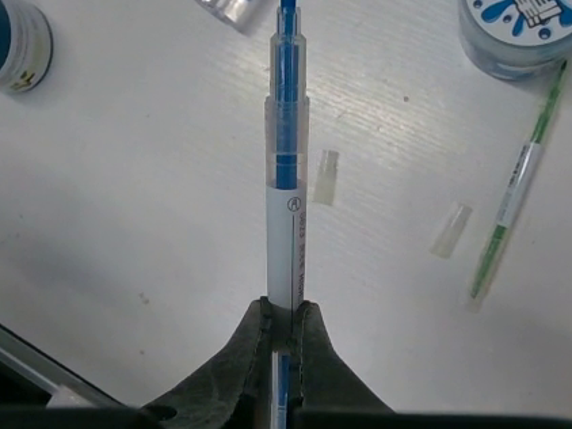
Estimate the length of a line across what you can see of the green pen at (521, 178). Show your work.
True size ≈ 14.0 cm
Endpoints: (474, 301), (566, 63)
Apparent size = sqrt((566 - 474)^2 + (301 - 63)^2) = 255 px
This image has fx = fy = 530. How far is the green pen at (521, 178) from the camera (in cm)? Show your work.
Depth = focal length * true size / apparent size = 530 * 14.0 / 255 = 29.1 cm
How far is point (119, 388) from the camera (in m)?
0.393
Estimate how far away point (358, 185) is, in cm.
32.4
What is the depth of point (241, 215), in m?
0.348
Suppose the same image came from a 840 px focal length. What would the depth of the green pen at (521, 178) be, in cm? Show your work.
Depth = focal length * true size / apparent size = 840 * 14.0 / 255 = 46.1 cm
